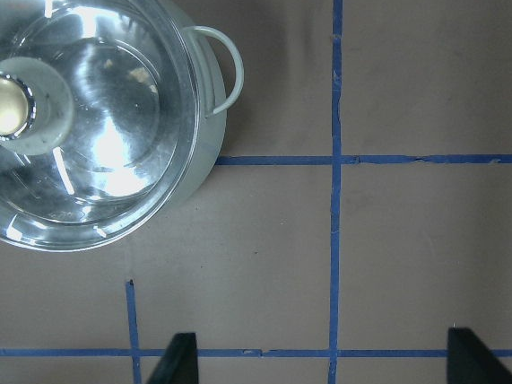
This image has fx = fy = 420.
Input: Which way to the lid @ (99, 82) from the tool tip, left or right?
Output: left
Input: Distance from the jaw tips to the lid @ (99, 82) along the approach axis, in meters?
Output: 0.236 m
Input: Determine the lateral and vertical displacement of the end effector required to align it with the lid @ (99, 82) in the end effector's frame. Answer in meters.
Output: left 0.186 m / up 0.130 m
